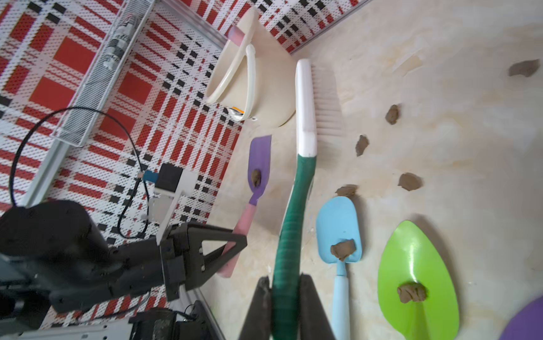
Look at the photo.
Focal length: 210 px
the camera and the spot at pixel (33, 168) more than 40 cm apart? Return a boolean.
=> True
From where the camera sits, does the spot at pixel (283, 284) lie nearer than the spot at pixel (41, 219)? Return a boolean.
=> True
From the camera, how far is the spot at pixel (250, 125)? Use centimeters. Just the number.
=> 73.8
